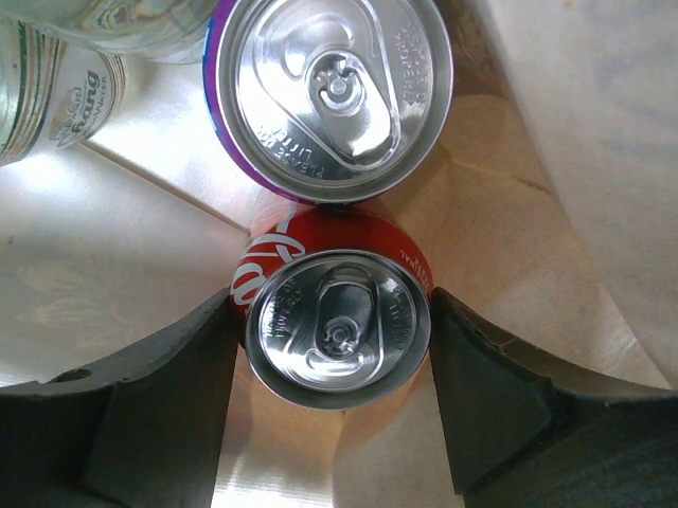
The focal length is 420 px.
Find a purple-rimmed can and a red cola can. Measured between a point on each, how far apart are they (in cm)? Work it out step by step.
Purple-rimmed can: at (328, 92), depth: about 9.4 cm
Red cola can: at (333, 283), depth: about 11.3 cm
Offset across the image: about 4.5 cm
Depth offset = 11.3 - 9.4 = 1.9 cm
Straight-line distance = sqrt(offset across the image^2 + depth offset^2) = sqrt(4.5^2 + 1.9^2) = 4.9 cm
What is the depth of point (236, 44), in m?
0.089
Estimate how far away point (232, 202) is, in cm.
21.7
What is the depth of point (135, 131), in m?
0.198
